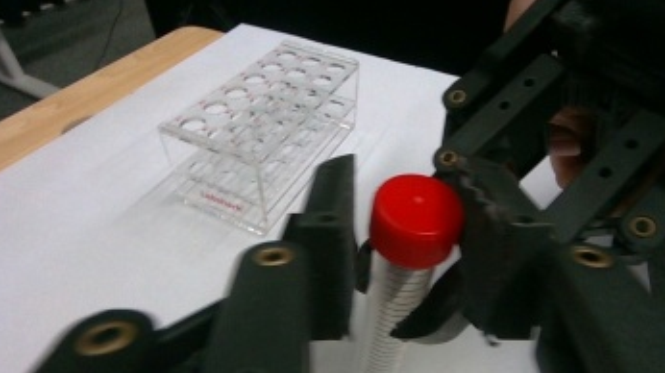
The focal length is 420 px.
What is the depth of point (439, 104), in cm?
45.1
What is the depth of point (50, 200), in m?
0.320
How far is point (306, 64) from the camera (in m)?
0.358
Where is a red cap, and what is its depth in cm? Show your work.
Location: (416, 220)
Endpoints: (416, 175), (416, 268)
Apparent size = 268 − 175 = 93 px
Actual size ≈ 2.3 cm
Distance = focal length × actual size ÷ apparent size = 420 × 2.3 ÷ 93 = 10.4 cm
